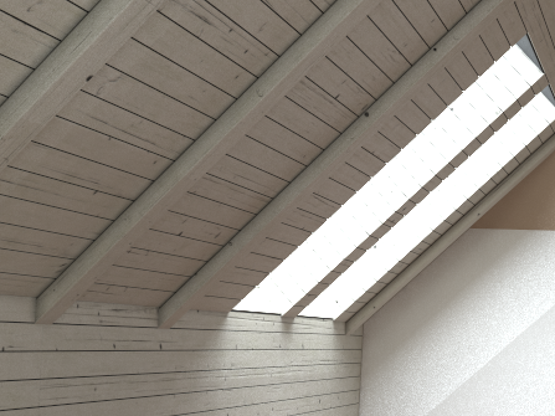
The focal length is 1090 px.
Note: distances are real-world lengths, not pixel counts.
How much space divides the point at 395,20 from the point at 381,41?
6cm

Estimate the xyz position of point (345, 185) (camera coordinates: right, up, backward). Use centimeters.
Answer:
(20, 6, -321)

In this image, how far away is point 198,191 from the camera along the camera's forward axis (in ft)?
8.33

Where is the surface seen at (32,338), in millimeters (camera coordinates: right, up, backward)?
(-528, -284, -2393)

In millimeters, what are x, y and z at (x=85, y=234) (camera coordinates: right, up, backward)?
(-398, -58, -2322)

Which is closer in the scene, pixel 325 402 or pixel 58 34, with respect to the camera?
pixel 58 34

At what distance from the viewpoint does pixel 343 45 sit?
8.02 feet

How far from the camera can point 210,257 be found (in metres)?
2.93

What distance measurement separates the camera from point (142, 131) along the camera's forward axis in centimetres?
214

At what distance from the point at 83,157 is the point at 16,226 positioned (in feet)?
0.62

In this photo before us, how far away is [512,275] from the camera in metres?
4.73

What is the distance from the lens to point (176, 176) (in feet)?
7.64

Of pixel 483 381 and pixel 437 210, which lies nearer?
pixel 437 210

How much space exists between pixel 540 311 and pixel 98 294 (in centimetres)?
258

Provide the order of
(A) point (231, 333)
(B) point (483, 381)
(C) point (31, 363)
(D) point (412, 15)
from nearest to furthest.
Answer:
(C) point (31, 363)
(D) point (412, 15)
(A) point (231, 333)
(B) point (483, 381)

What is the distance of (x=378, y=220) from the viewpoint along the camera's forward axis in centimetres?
380

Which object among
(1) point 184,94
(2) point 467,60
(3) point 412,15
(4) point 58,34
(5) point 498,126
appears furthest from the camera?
(5) point 498,126

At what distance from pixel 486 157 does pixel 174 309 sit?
1.83 m

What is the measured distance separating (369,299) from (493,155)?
2.64 ft

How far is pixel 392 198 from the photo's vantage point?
379 centimetres

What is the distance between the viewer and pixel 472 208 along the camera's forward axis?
4.53m

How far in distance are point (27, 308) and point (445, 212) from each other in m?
2.33

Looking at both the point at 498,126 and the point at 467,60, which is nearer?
the point at 467,60
